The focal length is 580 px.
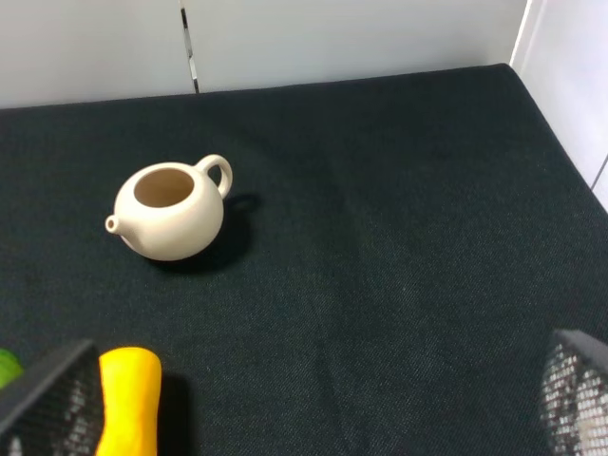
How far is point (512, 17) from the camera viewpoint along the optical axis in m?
0.675

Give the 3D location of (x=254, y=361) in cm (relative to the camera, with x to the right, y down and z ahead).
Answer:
(-3.8, 9.6, 42.1)

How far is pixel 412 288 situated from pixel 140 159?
29.6cm

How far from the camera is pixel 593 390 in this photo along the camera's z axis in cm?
9.5

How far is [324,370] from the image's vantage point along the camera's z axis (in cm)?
41.6

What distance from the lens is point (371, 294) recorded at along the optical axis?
46.2 centimetres

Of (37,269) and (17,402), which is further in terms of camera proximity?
(37,269)

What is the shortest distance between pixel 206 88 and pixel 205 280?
289mm

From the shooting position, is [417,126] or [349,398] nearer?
[349,398]

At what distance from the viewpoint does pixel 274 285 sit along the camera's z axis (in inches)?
18.41

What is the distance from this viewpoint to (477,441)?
1.255 ft

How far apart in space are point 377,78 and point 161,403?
0.441 metres

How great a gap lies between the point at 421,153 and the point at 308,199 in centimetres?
13.2

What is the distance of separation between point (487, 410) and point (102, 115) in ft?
1.561

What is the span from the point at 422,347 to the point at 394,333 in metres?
0.022

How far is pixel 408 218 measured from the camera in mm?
519

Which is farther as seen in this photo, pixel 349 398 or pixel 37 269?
pixel 37 269

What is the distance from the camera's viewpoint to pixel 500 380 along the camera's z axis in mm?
412

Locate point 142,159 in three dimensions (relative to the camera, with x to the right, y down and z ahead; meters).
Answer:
(-0.161, -0.069, 0.574)

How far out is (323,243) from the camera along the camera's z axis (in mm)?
499

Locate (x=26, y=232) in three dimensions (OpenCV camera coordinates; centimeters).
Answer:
(-24.3, 0.3, 50.7)

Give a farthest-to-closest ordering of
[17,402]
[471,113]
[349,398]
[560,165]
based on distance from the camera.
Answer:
1. [471,113]
2. [560,165]
3. [349,398]
4. [17,402]

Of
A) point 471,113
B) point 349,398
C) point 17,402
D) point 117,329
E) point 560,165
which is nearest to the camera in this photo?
point 17,402
